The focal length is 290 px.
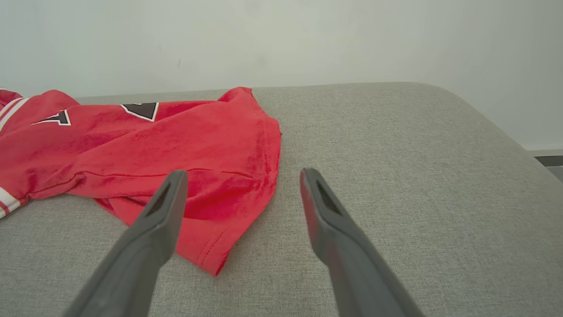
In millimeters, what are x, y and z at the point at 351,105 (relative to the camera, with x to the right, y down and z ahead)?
(99, -75, 419)

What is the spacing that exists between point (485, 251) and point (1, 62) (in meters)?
0.883

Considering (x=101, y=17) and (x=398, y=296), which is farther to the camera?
(x=101, y=17)

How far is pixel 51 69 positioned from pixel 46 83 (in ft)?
0.134

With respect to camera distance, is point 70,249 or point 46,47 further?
point 46,47

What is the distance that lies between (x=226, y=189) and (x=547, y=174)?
348 millimetres

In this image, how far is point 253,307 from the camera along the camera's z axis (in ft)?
0.642

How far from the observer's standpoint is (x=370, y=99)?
0.440m

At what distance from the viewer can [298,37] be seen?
0.585 meters

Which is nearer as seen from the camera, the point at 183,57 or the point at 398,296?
the point at 398,296

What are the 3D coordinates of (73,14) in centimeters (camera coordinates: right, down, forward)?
(-40.5, -28.3, 52.0)

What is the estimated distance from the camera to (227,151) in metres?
0.266

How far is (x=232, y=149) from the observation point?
0.269 m

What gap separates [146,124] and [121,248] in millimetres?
254

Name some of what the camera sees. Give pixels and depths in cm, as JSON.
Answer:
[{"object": "crumpled red jersey", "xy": [143, 153], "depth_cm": 25.8}, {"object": "grey cushion", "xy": [403, 172], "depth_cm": 30.3}]

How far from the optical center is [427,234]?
0.245 m

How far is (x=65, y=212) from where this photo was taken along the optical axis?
24.5 cm

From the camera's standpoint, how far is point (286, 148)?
32.6cm
